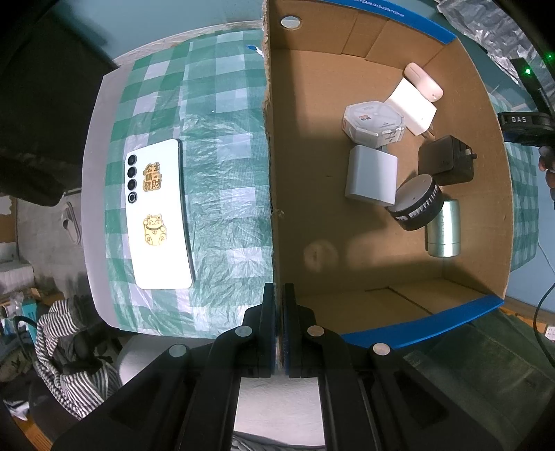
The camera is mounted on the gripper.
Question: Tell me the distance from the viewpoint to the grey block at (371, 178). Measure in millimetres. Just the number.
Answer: 178

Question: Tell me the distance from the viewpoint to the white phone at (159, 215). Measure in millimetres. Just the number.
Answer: 197

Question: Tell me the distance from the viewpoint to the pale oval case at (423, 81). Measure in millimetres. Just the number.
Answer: 157

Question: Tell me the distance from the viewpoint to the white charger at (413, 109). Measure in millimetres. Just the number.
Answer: 173

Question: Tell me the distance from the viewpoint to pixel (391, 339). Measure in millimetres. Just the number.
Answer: 108

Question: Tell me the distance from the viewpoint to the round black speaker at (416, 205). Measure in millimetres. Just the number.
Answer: 159

